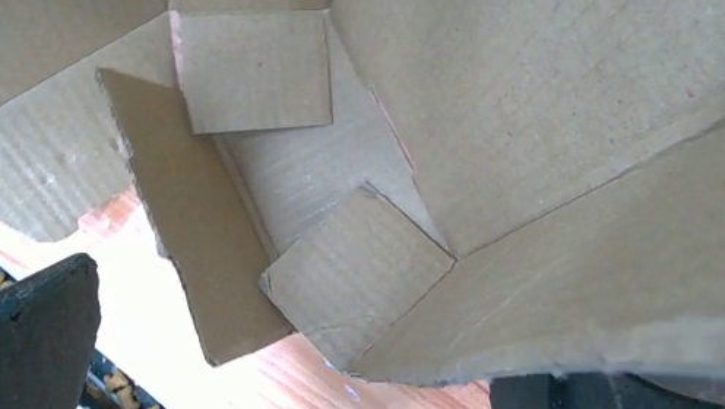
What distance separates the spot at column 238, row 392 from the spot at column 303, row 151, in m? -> 0.081 m or so.
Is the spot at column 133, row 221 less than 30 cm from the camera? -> yes
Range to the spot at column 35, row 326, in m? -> The depth is 0.111 m.
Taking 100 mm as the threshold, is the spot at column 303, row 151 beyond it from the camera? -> yes
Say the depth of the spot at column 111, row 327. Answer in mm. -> 211 mm.
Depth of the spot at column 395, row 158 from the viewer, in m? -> The camera is 0.183 m from the spot at column 395, row 158.
